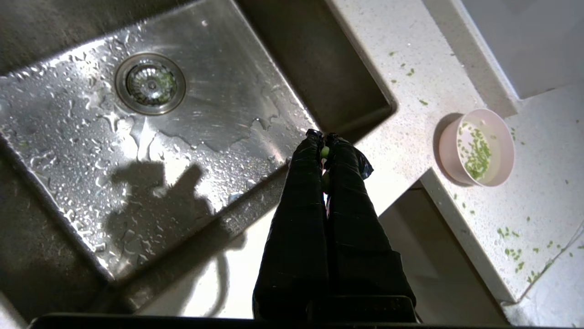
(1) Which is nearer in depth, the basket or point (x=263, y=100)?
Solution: not in frame
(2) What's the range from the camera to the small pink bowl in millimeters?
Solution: ~478 mm
